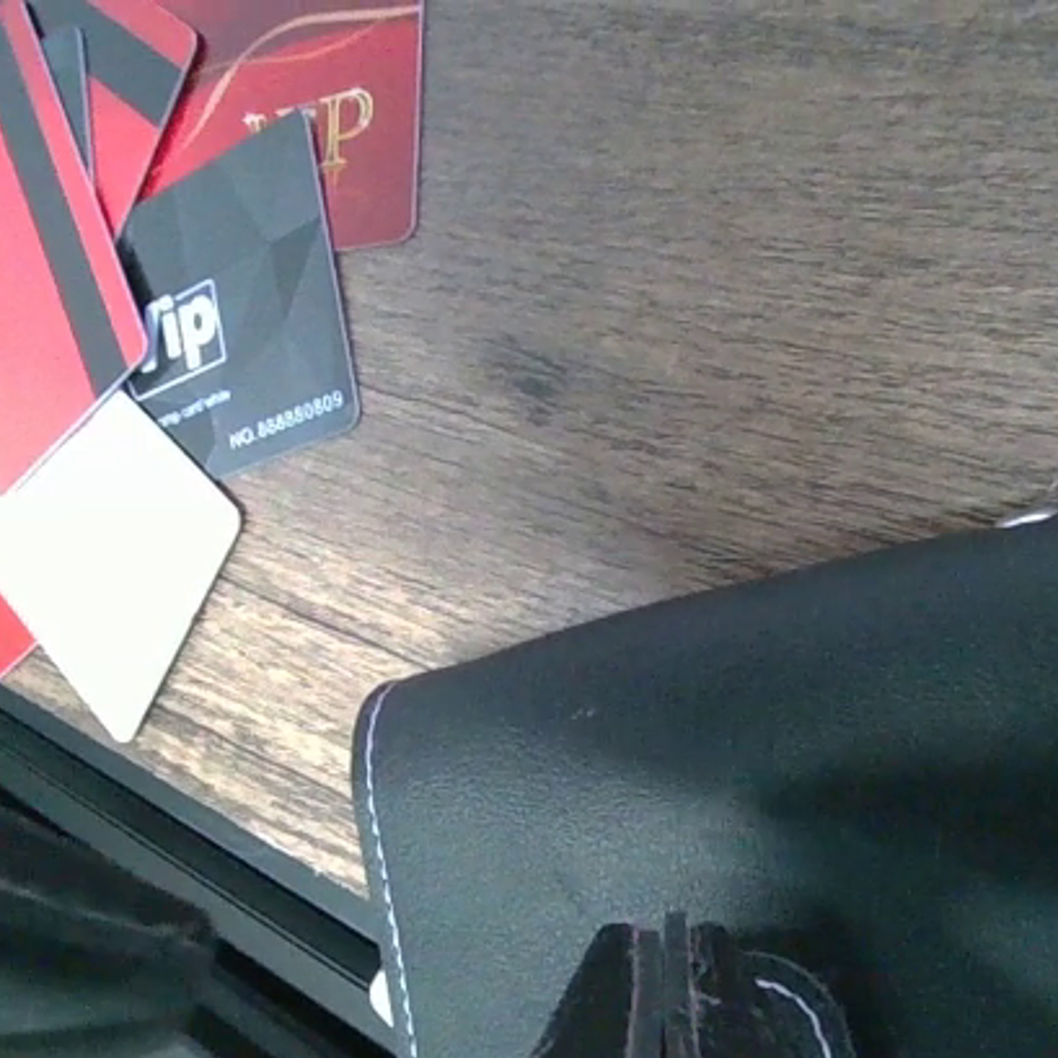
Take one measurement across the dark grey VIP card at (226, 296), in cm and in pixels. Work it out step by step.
Actual size ~ 5.4 cm
Opposite edges: (204, 167), (256, 462)
Size in pixels = sqrt((256 - 204)**2 + (462 - 167)**2) = 300 px
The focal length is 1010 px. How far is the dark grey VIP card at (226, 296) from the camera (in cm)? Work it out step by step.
Distance = focal length * actual size / size in pixels = 1010 * 5.4 / 300 = 18.2 cm
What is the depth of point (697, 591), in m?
0.12
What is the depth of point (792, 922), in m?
0.11
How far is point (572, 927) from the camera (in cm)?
12.2
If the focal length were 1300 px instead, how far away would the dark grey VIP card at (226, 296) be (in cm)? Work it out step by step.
Distance = focal length * actual size / size in pixels = 1300 * 5.4 / 300 = 23.4 cm
